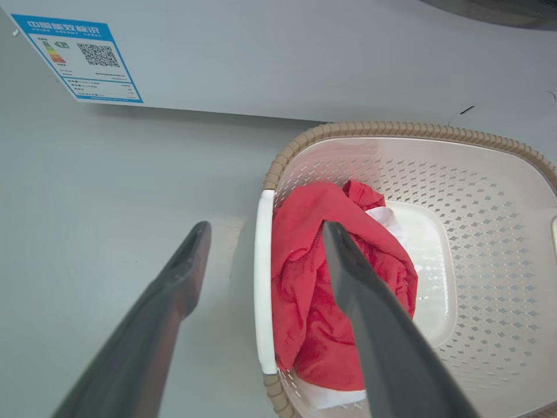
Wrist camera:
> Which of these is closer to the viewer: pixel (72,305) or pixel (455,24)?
pixel (455,24)
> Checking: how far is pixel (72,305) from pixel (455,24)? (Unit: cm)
42.7
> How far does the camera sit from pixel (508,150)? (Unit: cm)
26.2
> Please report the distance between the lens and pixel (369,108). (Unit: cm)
33.1
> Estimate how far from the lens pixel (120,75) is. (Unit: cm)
26.5
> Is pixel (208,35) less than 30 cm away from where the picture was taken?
yes
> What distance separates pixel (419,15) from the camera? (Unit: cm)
21.5
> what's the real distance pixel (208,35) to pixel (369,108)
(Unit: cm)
19.3
